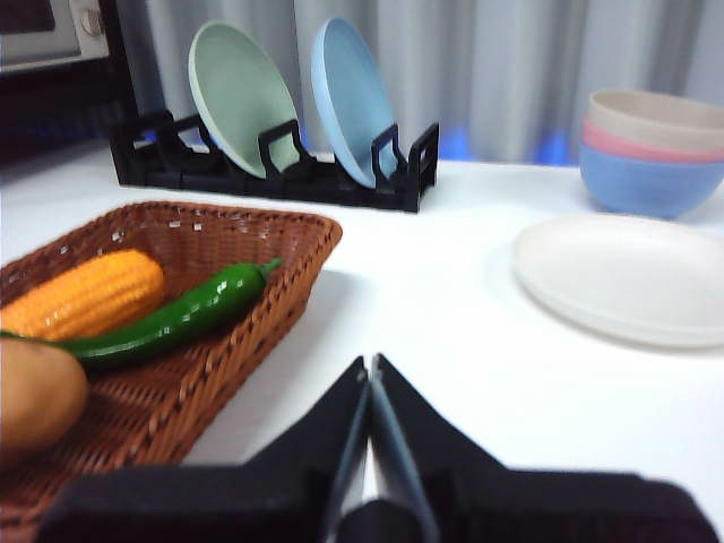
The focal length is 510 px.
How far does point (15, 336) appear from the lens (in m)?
0.263

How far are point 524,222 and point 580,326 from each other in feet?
0.657

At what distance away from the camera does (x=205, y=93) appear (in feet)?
1.830

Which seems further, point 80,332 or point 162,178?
point 162,178

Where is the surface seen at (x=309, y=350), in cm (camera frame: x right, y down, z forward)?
(-4.2, 5.5, 35.1)

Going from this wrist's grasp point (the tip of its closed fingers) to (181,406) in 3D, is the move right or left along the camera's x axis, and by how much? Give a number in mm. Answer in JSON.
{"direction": "left", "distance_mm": 81}

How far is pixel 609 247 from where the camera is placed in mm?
476

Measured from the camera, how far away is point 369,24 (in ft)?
2.387

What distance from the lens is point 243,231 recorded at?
40.9cm

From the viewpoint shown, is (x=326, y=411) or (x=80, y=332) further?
(x=80, y=332)

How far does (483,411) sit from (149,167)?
544mm

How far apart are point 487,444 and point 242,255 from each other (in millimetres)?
241

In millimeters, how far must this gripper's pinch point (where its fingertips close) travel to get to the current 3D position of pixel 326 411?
28

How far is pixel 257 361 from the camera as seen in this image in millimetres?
322

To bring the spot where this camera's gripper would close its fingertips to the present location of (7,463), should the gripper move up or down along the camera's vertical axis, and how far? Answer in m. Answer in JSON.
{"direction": "down", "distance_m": 0.057}

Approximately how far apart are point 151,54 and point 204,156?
0.261 m

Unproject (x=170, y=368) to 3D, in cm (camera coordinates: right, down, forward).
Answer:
(-12.2, 6.0, 31.0)

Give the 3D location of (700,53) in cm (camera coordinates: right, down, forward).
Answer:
(40.7, -26.7, 62.9)

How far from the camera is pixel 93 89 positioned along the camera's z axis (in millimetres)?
778

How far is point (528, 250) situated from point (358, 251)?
6.16 inches

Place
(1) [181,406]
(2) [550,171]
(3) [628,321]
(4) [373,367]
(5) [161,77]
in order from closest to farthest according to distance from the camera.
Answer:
(4) [373,367]
(1) [181,406]
(3) [628,321]
(2) [550,171]
(5) [161,77]

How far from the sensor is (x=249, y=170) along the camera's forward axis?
0.599m

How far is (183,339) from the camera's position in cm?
32.0

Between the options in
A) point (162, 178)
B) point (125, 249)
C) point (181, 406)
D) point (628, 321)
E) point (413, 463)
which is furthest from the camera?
point (162, 178)

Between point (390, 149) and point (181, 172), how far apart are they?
10.40 inches

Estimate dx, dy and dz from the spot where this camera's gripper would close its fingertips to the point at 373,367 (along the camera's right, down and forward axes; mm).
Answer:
(0, -6, 1)

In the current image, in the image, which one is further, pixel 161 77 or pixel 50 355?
pixel 161 77
